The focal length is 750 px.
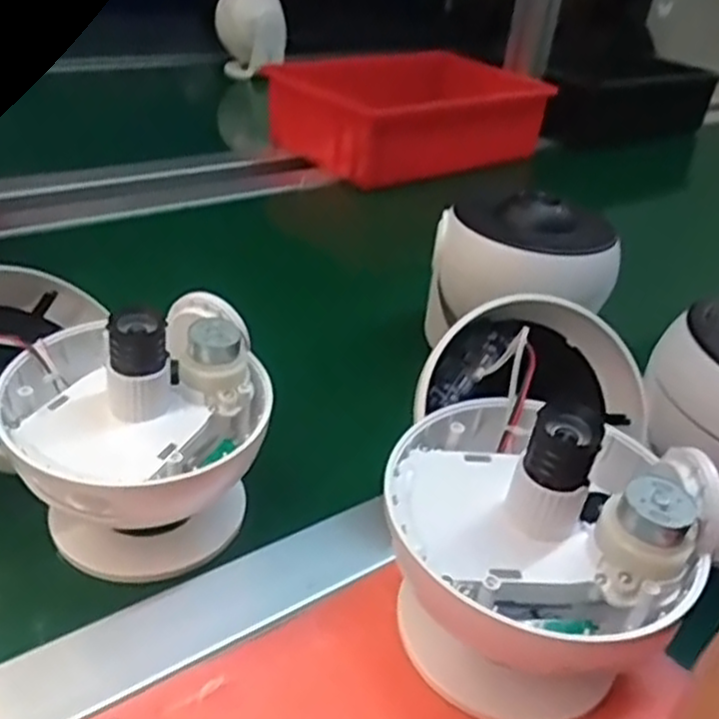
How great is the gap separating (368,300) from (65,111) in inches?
46.51

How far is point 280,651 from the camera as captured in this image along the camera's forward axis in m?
0.30

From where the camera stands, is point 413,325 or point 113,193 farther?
point 113,193

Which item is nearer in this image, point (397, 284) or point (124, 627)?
point (124, 627)

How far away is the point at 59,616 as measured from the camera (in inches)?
16.11

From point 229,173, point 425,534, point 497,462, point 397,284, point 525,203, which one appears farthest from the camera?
point 229,173

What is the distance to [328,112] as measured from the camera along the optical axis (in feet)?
2.59

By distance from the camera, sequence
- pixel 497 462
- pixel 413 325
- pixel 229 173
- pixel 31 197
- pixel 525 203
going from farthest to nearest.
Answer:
pixel 229 173, pixel 31 197, pixel 413 325, pixel 525 203, pixel 497 462

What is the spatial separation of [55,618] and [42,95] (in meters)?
1.36

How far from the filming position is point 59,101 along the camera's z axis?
151.5cm

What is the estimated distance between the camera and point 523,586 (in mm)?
263

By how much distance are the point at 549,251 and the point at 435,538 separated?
23.0 cm

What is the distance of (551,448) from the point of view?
26.0cm

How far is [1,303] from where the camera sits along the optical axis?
0.42 meters

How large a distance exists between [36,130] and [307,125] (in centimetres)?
94.6

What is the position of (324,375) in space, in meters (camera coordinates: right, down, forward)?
(-0.028, 0.013, 0.587)

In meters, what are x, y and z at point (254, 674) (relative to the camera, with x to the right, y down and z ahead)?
(-0.041, 0.123, 0.293)

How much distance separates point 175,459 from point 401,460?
3.67 inches

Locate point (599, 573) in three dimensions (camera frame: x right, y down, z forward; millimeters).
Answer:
(85, 76, 265)

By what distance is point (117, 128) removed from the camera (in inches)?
62.87

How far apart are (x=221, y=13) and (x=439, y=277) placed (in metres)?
0.84

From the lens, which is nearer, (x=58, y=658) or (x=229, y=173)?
(x=58, y=658)

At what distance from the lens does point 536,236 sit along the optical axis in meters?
0.45
